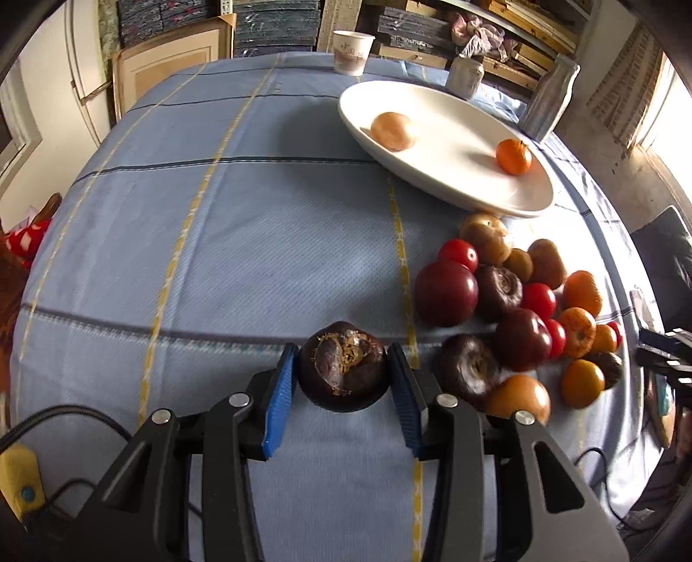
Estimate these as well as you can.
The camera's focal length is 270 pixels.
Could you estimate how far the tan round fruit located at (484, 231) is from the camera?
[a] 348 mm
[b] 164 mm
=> b
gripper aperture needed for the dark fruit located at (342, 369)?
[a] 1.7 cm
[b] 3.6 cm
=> b
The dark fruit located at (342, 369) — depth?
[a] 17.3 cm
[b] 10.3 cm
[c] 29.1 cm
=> b
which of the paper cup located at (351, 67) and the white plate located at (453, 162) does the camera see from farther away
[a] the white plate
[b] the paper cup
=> b
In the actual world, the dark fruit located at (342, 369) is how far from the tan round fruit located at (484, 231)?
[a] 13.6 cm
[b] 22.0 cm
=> a
